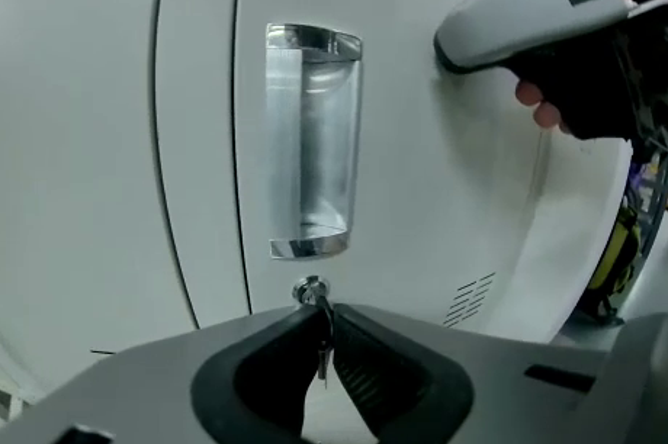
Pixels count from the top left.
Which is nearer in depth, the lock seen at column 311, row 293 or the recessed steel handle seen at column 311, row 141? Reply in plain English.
The lock seen at column 311, row 293 and the recessed steel handle seen at column 311, row 141 differ in depth, and the closer of them is the recessed steel handle.
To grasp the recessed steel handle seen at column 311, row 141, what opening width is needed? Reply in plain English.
To fit around the recessed steel handle seen at column 311, row 141, the fingers should spread 0.044 metres.
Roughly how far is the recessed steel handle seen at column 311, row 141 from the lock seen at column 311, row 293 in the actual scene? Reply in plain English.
A straight line from the recessed steel handle seen at column 311, row 141 to the lock seen at column 311, row 293 would be 0.094 metres long.
